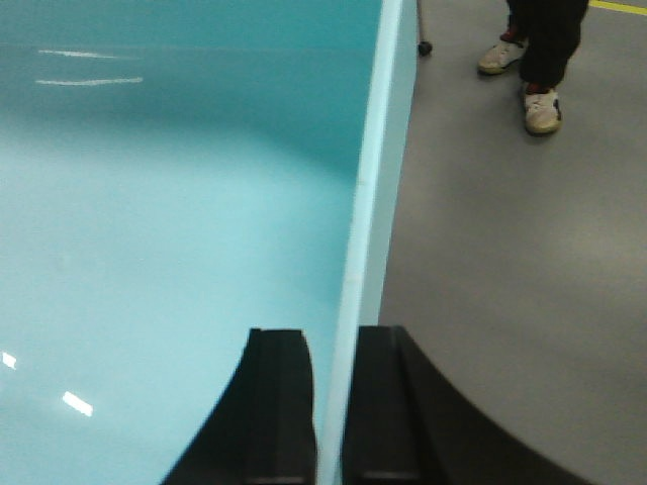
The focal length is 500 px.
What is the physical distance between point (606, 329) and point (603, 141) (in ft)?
2.011

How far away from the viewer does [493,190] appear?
138.5 cm

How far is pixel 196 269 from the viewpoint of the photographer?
214 millimetres

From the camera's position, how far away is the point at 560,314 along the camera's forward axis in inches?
44.80

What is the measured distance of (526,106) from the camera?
1.603m

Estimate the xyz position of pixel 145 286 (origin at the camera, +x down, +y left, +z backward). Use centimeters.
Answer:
(2.6, 7.6, -21.5)

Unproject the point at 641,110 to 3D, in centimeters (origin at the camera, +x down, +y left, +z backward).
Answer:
(-35.2, -96.6, -152.9)

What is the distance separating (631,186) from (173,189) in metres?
1.448

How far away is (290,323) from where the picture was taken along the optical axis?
0.212 m

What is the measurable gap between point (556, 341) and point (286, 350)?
3.782 feet

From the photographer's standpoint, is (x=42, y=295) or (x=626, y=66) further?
(x=626, y=66)

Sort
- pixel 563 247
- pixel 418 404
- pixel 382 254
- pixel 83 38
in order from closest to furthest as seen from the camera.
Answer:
pixel 418 404
pixel 382 254
pixel 83 38
pixel 563 247

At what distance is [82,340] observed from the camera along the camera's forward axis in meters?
0.215

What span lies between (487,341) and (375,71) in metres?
1.085

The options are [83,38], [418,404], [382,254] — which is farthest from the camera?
[83,38]

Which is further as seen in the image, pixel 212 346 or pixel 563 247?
pixel 563 247

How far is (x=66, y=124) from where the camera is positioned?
23.1 centimetres

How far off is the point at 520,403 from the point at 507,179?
0.624 meters

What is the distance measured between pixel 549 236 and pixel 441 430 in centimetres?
130.8

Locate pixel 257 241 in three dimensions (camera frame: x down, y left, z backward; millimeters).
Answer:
(7, 28, -216)

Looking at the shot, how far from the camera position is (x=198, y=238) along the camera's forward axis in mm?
215

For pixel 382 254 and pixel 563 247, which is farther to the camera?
pixel 563 247

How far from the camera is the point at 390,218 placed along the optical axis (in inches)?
6.76
